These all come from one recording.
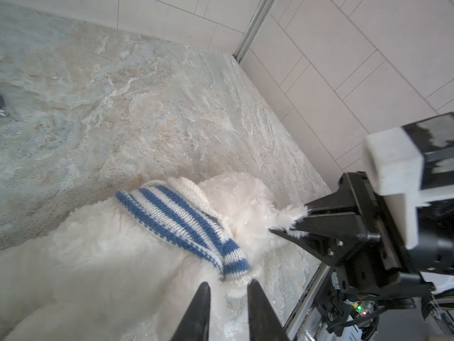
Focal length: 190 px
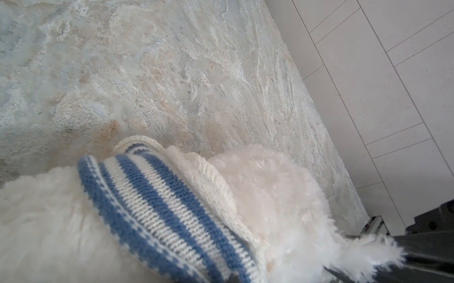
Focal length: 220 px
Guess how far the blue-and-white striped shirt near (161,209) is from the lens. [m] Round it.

0.09

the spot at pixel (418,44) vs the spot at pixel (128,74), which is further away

spot at pixel (418,44)

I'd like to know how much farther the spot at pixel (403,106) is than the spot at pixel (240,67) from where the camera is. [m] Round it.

0.10

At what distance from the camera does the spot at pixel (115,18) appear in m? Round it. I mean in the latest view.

0.31

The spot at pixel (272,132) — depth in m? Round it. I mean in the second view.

0.45

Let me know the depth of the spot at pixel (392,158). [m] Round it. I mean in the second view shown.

0.60

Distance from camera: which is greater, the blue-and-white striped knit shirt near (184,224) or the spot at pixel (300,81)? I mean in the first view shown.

spot at pixel (300,81)

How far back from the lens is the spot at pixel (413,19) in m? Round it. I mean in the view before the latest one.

0.49

